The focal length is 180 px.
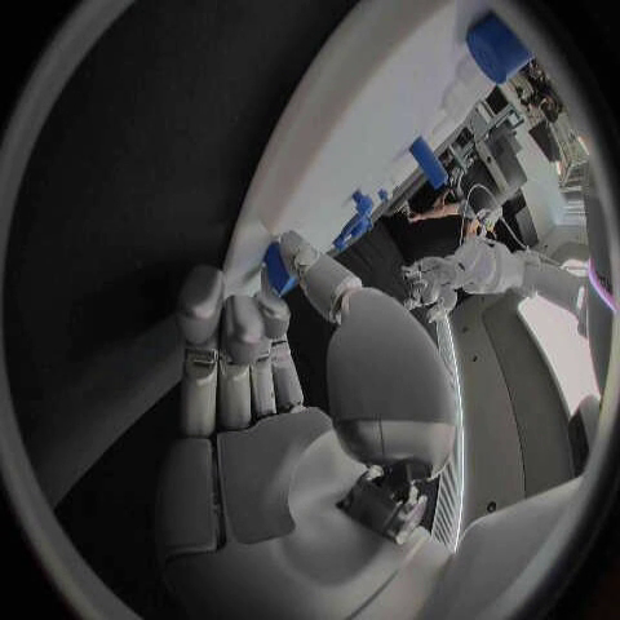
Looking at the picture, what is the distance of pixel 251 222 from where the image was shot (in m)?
0.071

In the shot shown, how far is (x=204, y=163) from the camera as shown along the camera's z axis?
4.0cm

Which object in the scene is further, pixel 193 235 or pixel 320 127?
pixel 193 235

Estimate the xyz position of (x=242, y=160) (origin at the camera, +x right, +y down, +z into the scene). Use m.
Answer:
(-0.021, -0.041, 0.049)

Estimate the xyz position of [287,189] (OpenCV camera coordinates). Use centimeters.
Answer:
(-0.6, -3.2, 5.3)

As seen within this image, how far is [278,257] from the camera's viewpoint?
4.02 inches

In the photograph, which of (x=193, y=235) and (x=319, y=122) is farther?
(x=193, y=235)

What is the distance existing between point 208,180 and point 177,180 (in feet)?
0.036

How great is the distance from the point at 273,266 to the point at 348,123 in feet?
0.253

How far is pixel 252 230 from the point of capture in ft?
0.252

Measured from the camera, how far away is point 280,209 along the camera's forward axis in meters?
0.058

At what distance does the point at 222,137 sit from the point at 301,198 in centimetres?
3.2

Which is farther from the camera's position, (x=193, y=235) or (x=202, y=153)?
(x=193, y=235)

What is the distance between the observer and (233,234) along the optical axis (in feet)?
0.249

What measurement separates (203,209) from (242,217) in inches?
0.67

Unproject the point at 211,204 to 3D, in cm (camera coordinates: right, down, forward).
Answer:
(-3.5, -3.1, 5.4)

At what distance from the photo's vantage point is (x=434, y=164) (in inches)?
3.69

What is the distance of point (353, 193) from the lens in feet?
0.344

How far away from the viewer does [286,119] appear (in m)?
0.039

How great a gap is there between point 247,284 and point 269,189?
0.295 feet

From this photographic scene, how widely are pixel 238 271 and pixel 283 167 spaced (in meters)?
0.066
